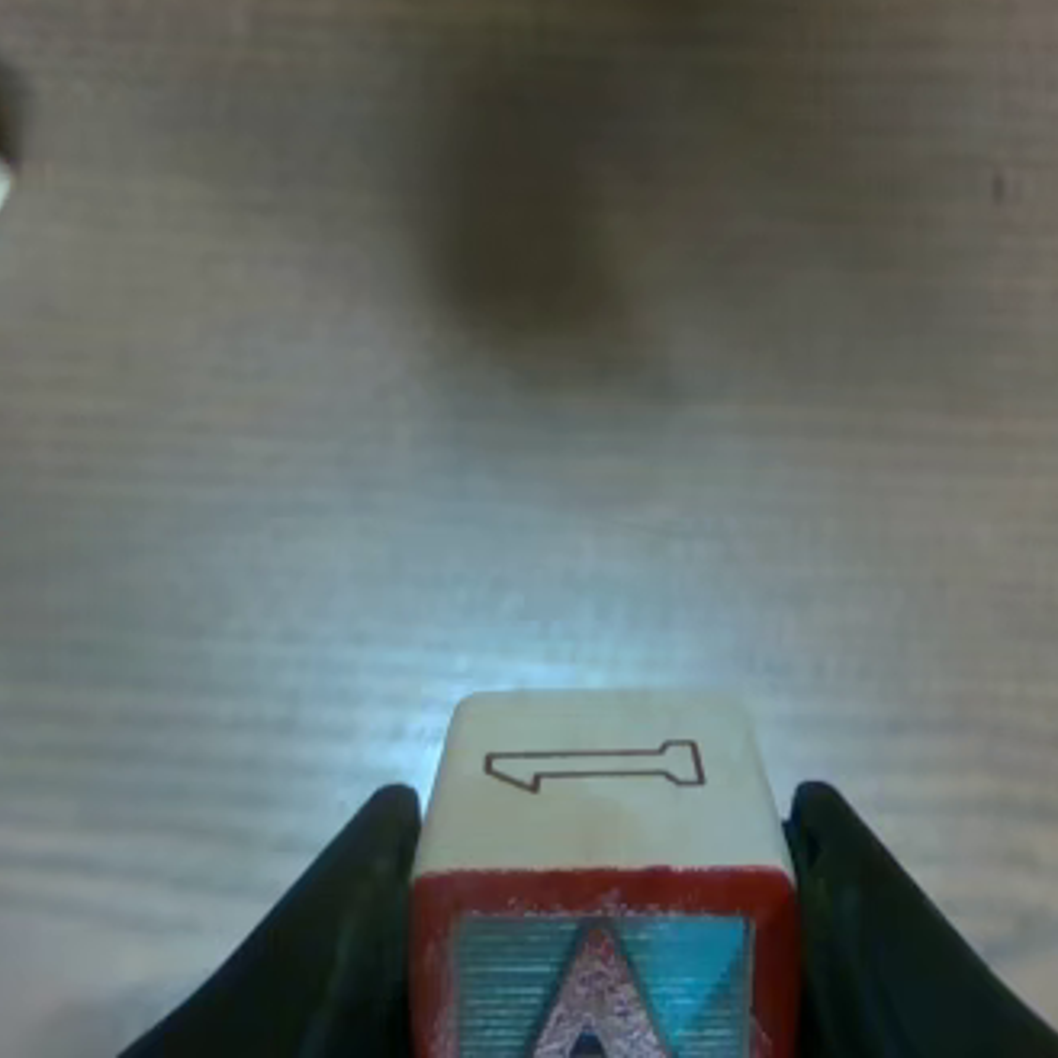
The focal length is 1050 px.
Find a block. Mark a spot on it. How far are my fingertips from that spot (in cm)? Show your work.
Where the fingertips would meet: at (573, 850), depth ~ 9.5 cm
Block: at (599, 869), depth ~ 7.6 cm
Forward = object depth - fingertip depth = 7.6 - 9.5 = -1.9 cm
Right of the fingertips ~ 0.2 cm
Down from the fingertips ~ -0.5 cm
Distance = sqrt(forward**2 + right**2 + down**2) = sqrt((-1.9)**2 + 0.2**2 + (-0.5)**2) = 2.0 cm
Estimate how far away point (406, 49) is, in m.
0.182
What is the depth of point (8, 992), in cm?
19.9
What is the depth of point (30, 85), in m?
0.179
